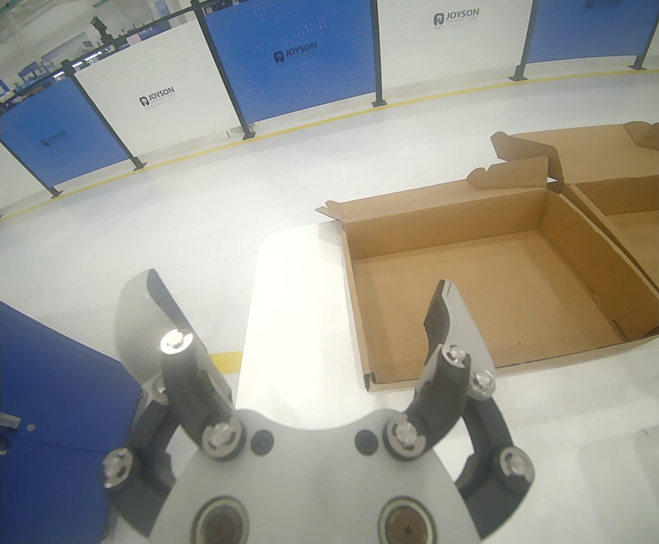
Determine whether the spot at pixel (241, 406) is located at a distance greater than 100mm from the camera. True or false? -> true
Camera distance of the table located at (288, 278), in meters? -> 0.426m
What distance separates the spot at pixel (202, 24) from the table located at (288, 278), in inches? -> 115.9in
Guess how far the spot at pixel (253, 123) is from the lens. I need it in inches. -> 111.6in
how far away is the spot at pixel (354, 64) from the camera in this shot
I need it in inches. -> 93.1in
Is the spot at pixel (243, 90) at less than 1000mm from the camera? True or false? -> false
